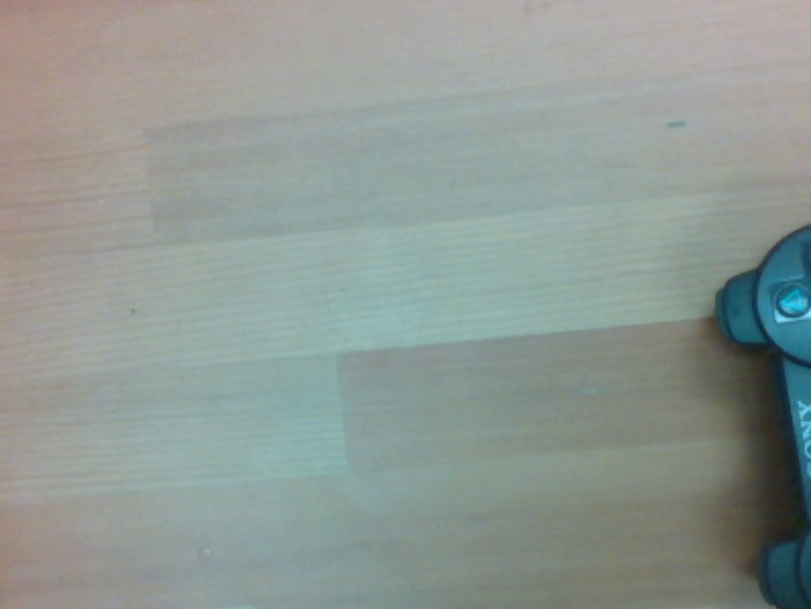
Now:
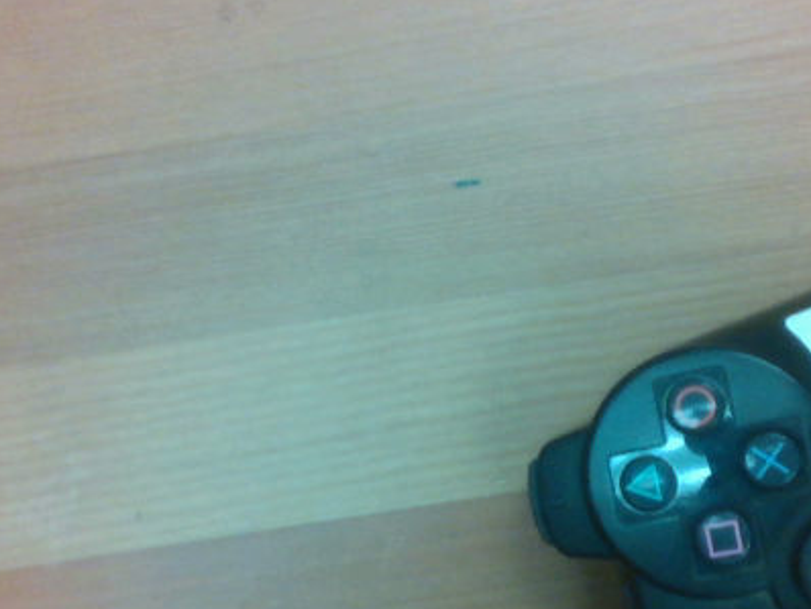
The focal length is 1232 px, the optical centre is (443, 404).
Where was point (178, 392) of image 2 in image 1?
[488, 246]
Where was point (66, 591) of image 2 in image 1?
[415, 364]
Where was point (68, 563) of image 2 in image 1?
[417, 347]
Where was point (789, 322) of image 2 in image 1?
out of view
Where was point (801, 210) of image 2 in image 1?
out of view
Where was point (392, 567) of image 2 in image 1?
[617, 361]
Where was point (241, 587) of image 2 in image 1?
[522, 368]
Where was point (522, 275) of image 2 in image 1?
[709, 183]
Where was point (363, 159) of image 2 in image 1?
[611, 105]
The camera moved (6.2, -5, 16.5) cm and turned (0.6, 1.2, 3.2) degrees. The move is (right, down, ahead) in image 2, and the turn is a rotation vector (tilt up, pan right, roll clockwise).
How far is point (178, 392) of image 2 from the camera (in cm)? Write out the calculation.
In image 1: (488, 246)
Lens distortion: small
Corrected for the turn = (488, 246) rotated by (-0.6, -1.2, -3.2) degrees = (454, 258)
Shift in x = 454 - 178 = 276 px
Pixels from centre = 454 - 443 = 11 px
Depth = (focal length * move right - pixels from centre * move ahead) / shift = (1232 * 6.2 - 11 * 16.5) / 276 = (7638.4 - 181.5) / 276 = 7456.9 / 276 = 27.0 cm
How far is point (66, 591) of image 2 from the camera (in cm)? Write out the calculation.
In image 1: (415, 364)
Lens distortion: small
Corrected for the turn = (415, 364) rotated by (-0.6, -1.2, -3.2) degrees = (387, 379)
Shift in x = 387 - 66 = 321 px
Pixels from centre = 387 - 443 = -56 px
Depth = (focal length * move right - pixels from centre * move ahead) / shift = (1232 * 6.2 - (-56) * 16.5) / 321 = (7638.4 - (-924)) / 321 = 8562.4 / 321 = 26.7 cm
